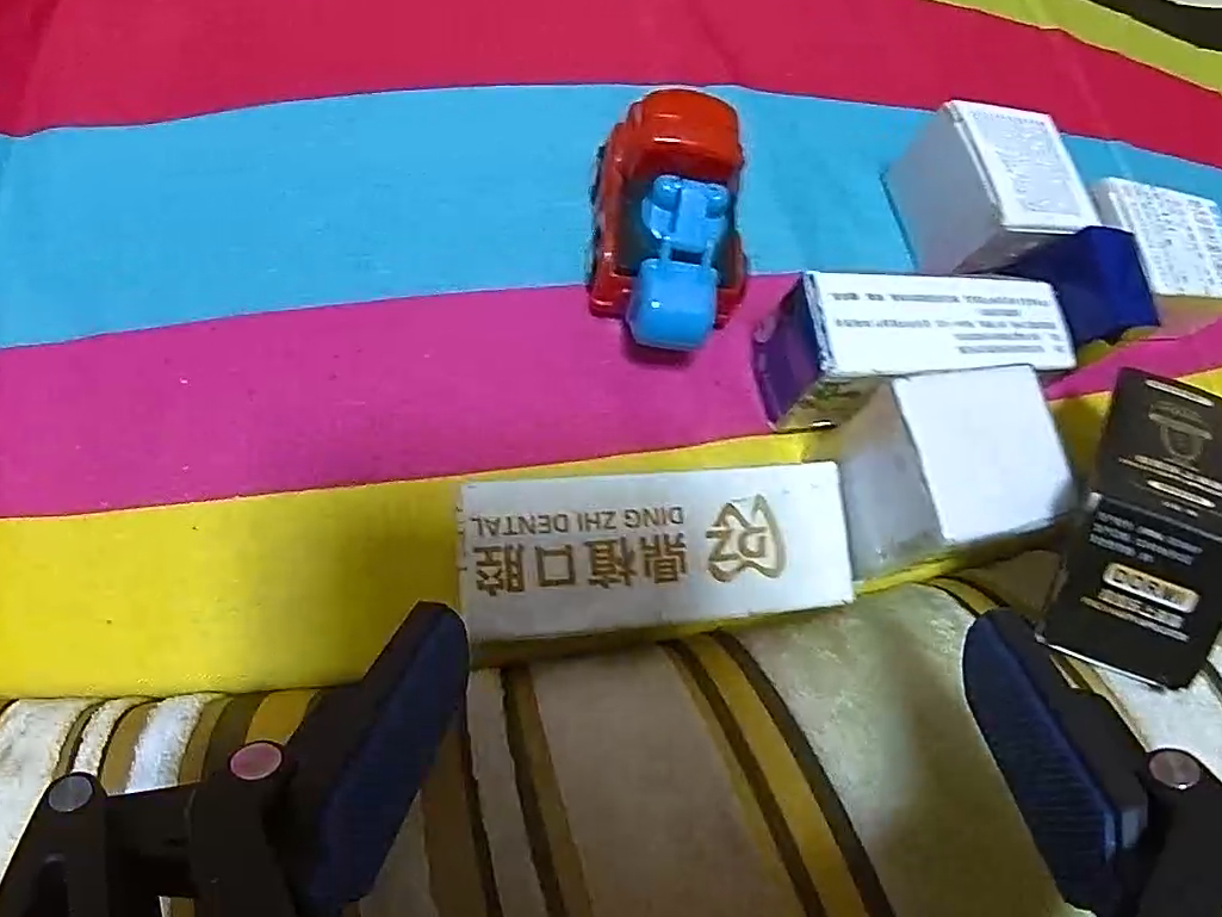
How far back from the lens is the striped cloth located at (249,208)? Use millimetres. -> Approximately 146 mm
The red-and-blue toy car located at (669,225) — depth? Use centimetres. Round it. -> Approximately 15 cm
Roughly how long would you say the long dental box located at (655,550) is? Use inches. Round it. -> Approximately 3 in
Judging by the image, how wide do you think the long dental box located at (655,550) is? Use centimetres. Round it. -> Approximately 3 cm
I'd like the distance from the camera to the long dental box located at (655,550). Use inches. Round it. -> Approximately 5 in
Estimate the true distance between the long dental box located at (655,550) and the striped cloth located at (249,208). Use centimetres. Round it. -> Approximately 12 cm
